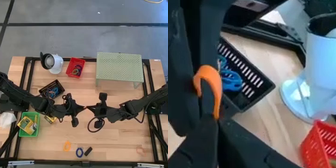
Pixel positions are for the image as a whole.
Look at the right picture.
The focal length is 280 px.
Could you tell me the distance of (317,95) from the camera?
1.714ft

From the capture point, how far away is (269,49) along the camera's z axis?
672mm

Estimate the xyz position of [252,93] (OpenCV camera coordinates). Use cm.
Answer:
(-0.1, 1.6, 48.1)

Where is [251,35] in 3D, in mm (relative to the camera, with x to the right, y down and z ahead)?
(-3, -111, 654)

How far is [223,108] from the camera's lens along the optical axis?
1.309 ft

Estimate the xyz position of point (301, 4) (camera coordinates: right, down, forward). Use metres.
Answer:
(0.640, -1.071, 3.961)

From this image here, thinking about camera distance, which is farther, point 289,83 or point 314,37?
point 289,83

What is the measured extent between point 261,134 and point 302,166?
7.7 cm

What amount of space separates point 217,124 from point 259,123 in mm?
378

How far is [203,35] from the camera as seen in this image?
0.412 feet

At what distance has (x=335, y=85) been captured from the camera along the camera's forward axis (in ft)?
1.606

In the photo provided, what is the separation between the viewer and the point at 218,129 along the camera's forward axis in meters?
0.091

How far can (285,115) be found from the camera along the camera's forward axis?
1.719ft

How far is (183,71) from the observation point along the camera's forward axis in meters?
0.113

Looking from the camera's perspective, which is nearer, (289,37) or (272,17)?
(289,37)

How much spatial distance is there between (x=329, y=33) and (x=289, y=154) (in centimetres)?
21.3

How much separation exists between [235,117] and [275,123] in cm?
8.0

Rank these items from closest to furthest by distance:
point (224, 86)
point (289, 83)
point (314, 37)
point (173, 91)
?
point (173, 91), point (224, 86), point (314, 37), point (289, 83)

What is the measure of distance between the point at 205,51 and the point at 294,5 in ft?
12.611

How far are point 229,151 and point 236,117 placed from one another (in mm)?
364

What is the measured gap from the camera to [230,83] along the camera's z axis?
0.422 m

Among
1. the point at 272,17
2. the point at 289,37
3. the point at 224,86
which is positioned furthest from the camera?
the point at 272,17

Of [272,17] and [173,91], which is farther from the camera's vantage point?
[272,17]
